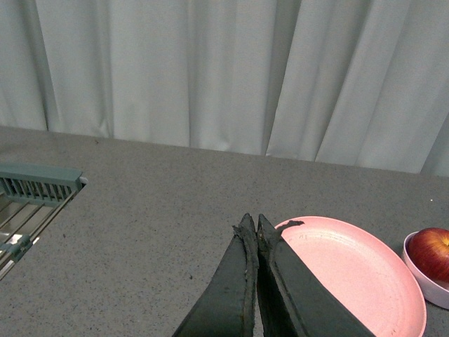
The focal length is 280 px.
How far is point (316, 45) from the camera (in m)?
0.561
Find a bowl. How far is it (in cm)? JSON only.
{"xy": [436, 293], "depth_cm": 37.7}
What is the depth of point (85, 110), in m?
0.724
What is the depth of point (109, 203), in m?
0.538
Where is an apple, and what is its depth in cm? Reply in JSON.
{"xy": [428, 248], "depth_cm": 40.1}
